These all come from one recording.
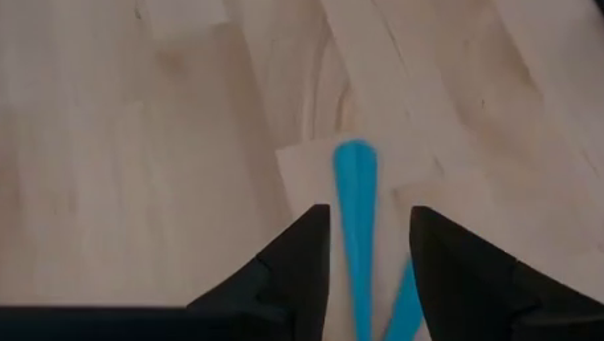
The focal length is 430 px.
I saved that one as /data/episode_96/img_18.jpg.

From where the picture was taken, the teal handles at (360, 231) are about 7.3 in away.
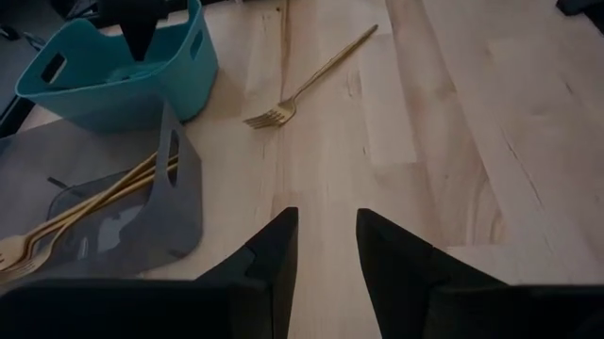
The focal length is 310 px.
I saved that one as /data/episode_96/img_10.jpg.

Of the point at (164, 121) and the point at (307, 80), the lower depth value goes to the point at (164, 121).
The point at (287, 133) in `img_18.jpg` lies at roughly 8.0 in from the camera.
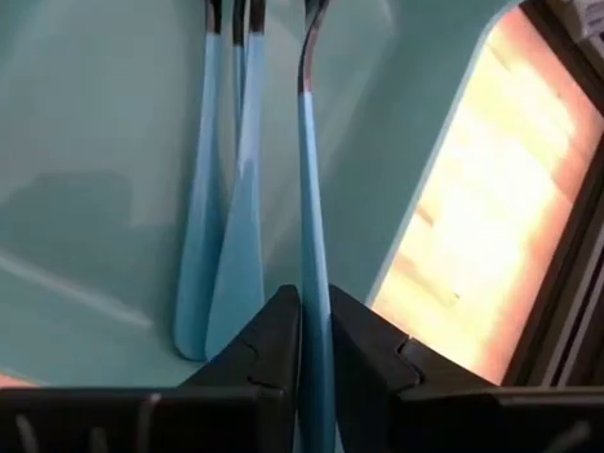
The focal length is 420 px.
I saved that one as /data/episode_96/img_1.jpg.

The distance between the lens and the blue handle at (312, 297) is 3.6 in.
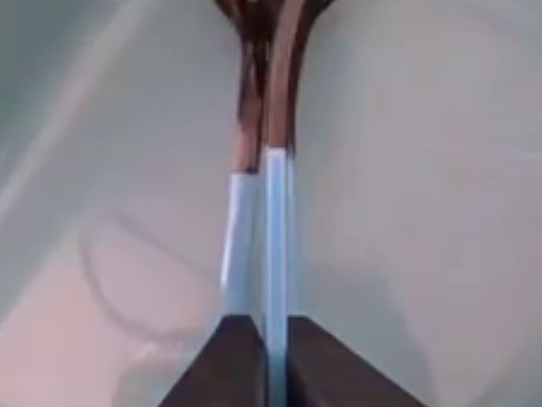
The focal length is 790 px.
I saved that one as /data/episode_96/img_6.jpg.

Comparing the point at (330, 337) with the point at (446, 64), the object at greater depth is the point at (446, 64).
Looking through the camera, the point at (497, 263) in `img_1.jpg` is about 9.2 in away.
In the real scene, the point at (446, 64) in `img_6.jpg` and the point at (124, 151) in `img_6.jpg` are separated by 2.7 in, point to point.
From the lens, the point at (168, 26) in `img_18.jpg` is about 9.0 in away.
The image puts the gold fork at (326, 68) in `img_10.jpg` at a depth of 14.0 in.
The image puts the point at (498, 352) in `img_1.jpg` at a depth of 9.1 in.
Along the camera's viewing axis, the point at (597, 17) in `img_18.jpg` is 8.5 in out.
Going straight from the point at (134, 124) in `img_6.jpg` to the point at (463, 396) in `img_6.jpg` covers 3.4 in.
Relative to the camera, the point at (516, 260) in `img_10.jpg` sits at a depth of 8.2 in.
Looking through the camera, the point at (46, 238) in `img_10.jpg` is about 10.2 in away.
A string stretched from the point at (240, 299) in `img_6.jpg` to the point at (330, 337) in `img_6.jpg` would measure 2.4 in.
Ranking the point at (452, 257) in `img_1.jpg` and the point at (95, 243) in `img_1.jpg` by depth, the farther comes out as the point at (452, 257) in `img_1.jpg`.
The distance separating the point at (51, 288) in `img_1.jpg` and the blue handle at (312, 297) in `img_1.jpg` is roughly 3.8 in.
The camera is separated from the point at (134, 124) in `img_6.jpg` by 6.6 in.
